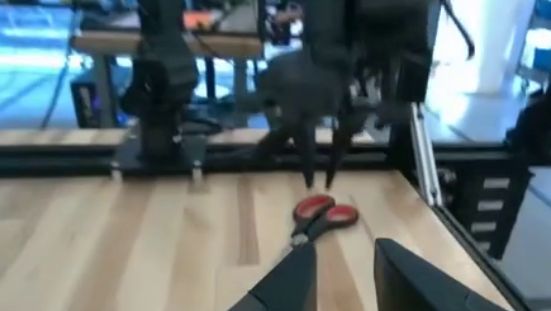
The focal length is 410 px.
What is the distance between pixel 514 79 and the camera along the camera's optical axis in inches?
150.29

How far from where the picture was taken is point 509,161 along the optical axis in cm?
64.9

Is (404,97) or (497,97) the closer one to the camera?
(404,97)

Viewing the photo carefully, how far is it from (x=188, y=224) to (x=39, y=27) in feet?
12.48

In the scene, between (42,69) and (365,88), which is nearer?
(365,88)

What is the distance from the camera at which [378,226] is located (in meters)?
0.49

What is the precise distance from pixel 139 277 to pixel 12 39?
399.9cm

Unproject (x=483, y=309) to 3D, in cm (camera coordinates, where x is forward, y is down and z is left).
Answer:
(6.3, 2.5, -3.4)

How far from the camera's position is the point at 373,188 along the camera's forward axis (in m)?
0.58

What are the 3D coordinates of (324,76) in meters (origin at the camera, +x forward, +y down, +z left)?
(0.379, -0.071, -0.046)

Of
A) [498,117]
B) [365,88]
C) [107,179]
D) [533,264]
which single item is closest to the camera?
[365,88]

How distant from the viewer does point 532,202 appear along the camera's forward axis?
230.0cm

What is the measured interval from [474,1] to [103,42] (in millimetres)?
3206

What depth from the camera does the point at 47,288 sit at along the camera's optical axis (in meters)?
0.38

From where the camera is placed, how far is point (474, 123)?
3235 millimetres

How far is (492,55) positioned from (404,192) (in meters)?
3.78

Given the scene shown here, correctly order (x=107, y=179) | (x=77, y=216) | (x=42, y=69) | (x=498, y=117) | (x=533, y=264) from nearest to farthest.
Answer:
(x=77, y=216) → (x=107, y=179) → (x=533, y=264) → (x=498, y=117) → (x=42, y=69)

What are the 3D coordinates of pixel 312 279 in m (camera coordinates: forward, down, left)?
(0.078, 0.024, -0.007)

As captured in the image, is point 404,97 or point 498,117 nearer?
point 404,97

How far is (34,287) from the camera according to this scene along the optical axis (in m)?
0.39

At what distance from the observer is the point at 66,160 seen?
0.60 metres

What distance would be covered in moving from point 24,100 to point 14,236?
3.29 meters

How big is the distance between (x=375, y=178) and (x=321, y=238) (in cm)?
18.5
